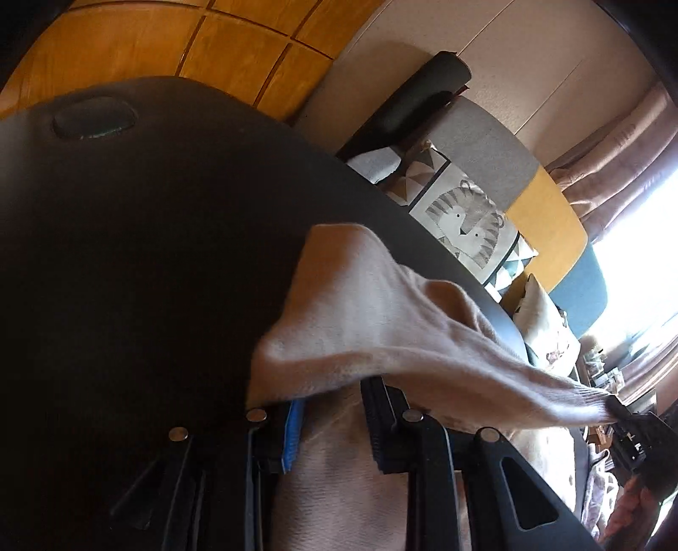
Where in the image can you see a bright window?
(644, 254)

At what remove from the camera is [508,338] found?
0.331 m

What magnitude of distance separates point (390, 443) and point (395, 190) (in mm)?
753

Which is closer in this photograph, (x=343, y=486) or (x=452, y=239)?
(x=343, y=486)

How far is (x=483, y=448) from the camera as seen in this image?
61mm

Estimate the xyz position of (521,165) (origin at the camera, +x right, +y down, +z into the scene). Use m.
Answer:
(0.651, -0.455, 0.649)

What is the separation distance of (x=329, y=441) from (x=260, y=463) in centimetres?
4.8

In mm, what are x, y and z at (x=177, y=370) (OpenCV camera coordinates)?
(-73, 35, 103)

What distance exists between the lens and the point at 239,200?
19.3 centimetres

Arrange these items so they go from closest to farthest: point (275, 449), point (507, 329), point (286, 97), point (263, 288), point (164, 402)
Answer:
point (275, 449) → point (164, 402) → point (263, 288) → point (507, 329) → point (286, 97)

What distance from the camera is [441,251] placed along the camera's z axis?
35.2 centimetres

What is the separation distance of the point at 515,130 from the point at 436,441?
1.237 meters

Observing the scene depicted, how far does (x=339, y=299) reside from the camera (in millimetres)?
146

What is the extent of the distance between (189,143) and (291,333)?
9.17 inches

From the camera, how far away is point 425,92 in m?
0.679

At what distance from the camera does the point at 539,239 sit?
71.3cm

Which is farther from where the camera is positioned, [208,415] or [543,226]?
[543,226]

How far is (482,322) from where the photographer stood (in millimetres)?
232
